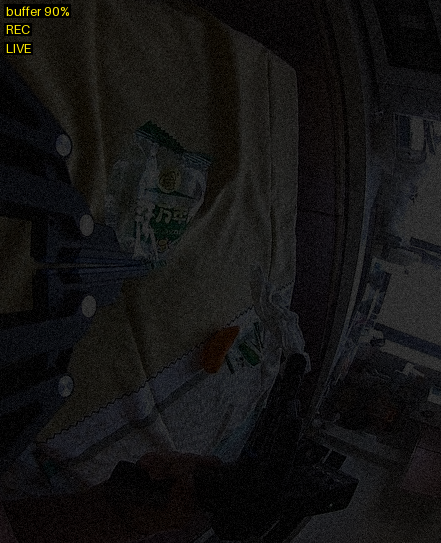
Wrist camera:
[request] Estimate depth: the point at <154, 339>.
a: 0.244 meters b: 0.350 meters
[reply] a
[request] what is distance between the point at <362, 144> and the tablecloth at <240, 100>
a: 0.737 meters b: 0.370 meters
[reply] b
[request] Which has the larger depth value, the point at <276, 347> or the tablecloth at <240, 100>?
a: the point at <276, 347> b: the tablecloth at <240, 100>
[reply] a
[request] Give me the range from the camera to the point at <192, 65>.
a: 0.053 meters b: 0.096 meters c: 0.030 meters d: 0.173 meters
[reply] d
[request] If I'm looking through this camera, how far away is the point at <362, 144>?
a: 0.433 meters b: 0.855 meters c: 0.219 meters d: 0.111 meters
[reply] a
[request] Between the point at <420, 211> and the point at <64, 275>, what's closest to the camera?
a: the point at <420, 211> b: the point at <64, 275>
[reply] b
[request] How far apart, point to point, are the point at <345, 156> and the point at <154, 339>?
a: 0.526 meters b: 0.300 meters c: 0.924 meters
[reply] a
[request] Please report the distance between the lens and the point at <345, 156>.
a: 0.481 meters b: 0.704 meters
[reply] a
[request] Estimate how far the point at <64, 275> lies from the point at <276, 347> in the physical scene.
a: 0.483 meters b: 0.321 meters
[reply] a
